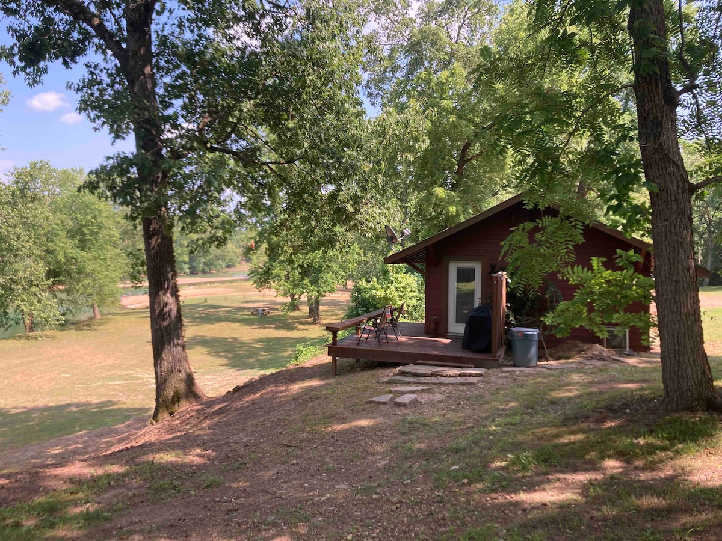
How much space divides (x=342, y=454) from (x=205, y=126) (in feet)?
26.4

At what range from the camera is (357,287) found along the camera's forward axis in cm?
2036

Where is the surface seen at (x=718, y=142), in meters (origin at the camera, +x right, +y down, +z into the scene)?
(3.75, -1.34, 5.04)

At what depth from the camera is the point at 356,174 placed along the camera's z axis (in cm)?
1151

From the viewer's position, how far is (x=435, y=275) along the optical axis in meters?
12.7

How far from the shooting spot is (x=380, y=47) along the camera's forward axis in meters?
12.6

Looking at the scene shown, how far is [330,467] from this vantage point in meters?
5.72

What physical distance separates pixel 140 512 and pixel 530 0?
8.64 meters

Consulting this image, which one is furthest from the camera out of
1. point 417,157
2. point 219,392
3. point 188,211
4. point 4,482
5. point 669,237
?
point 417,157

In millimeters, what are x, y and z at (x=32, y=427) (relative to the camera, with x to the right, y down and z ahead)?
(-9508, 4558, 13914)

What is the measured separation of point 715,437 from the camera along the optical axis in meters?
4.32

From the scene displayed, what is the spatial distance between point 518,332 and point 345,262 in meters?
21.7

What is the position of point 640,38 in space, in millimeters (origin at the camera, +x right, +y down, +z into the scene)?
(2587, -2147, 4445)

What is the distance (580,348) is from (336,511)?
852cm

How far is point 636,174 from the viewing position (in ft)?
14.6

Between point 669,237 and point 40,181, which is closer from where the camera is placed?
point 669,237

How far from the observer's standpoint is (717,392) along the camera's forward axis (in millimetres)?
4891

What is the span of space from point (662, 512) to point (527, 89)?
16.1 feet

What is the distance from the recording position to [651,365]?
8906 mm

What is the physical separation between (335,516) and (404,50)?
100ft

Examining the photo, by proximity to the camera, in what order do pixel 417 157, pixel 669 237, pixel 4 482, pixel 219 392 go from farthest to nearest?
pixel 417 157 → pixel 219 392 → pixel 4 482 → pixel 669 237

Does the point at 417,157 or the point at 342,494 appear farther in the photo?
the point at 417,157

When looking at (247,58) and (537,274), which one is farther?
(247,58)
